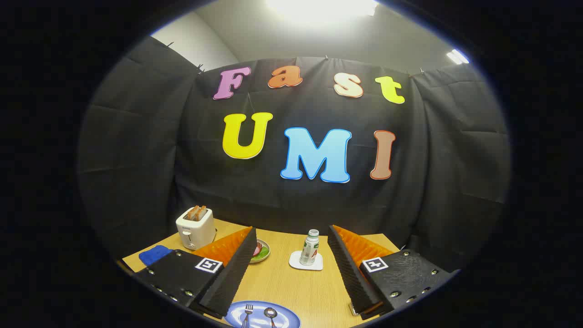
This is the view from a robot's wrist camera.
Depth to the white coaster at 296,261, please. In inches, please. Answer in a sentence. The white coaster at 296,261 lies at roughly 20.4 in from the camera.
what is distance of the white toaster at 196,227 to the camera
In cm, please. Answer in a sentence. The camera is separated from the white toaster at 196,227 by 44.9 cm.
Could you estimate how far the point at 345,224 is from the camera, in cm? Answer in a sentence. Looking through the camera, the point at 345,224 is about 74.1 cm away.
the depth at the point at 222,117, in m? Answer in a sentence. Relative to the camera, the point at 222,117 sits at a depth of 0.786 m.
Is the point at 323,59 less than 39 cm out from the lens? no
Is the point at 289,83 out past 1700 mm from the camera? no
